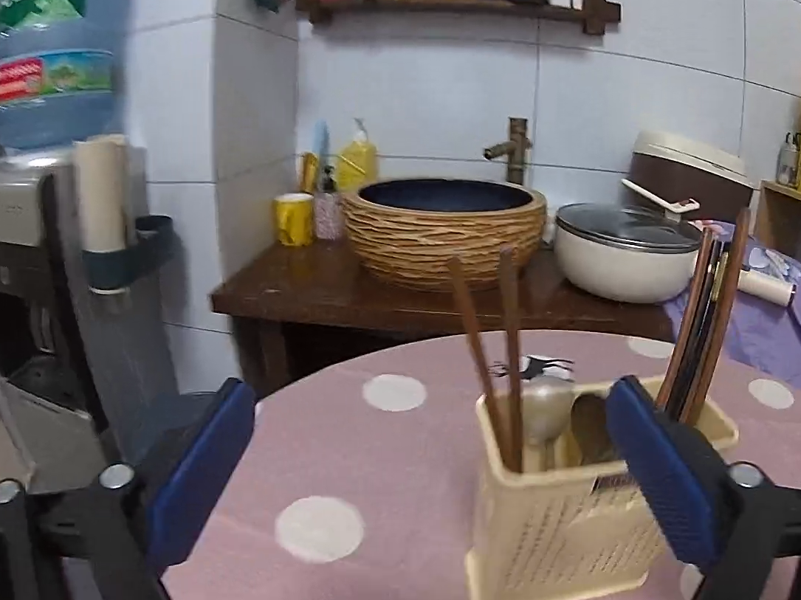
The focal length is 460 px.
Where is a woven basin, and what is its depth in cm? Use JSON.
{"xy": [406, 226], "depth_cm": 69.6}
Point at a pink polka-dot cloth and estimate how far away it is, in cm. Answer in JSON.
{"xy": [320, 589], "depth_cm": 24.8}
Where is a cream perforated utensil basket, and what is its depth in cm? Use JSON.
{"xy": [566, 536], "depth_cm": 20.2}
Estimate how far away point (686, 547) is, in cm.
6.3
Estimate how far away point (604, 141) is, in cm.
104.2
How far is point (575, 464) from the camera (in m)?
0.245
